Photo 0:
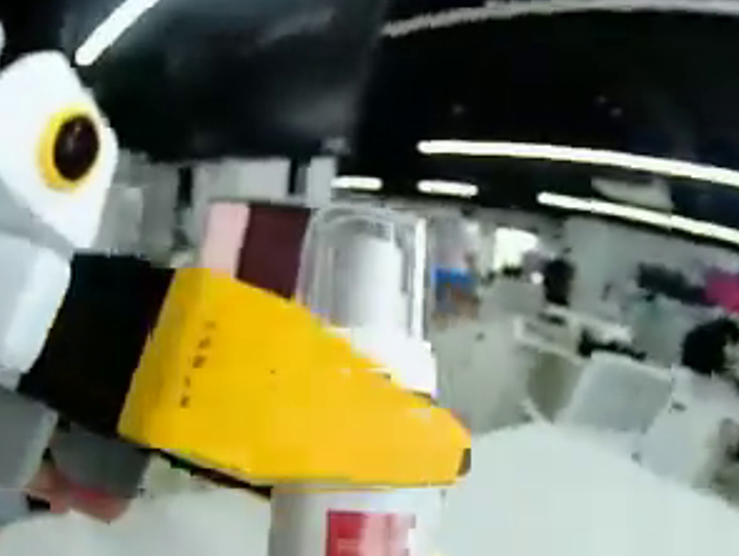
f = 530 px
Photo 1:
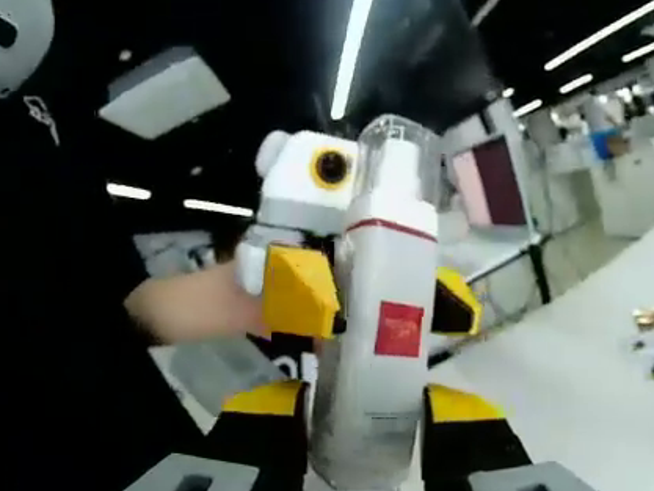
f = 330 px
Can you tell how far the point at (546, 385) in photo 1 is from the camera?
About 0.366 meters.
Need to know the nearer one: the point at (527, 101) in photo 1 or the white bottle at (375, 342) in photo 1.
The white bottle at (375, 342) in photo 1.
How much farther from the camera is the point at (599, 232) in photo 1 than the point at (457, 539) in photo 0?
1.953 meters.
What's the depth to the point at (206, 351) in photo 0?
About 0.068 meters.
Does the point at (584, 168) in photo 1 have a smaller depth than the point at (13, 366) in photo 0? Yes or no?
No.
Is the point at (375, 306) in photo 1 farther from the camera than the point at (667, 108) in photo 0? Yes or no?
No.
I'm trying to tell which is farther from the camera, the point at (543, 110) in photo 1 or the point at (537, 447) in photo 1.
The point at (543, 110) in photo 1.
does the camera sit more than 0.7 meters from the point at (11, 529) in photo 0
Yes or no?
No.
